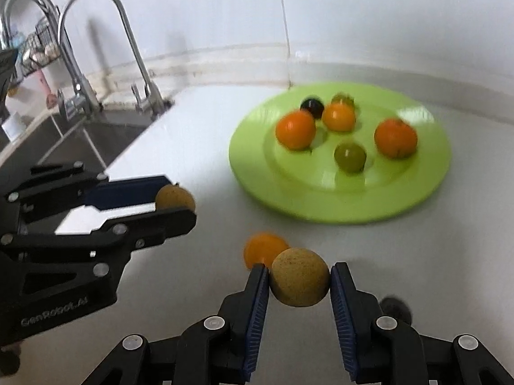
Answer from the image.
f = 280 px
For a two-finger grasp, how wide is the dark fruit at pixel (351, 156) (centimetres)? -> 2.7 cm
what's the real distance the orange at pixel (396, 139) to the dark fruit at pixel (351, 156)
(Unit: centimetres) -> 4.5 cm
How far off is the orange at pixel (396, 139) from whoever took this picture (centimetres)? -> 23.1 cm
What is the depth value of the dark fruit at pixel (351, 156) (centimetres)? -> 22.8 cm
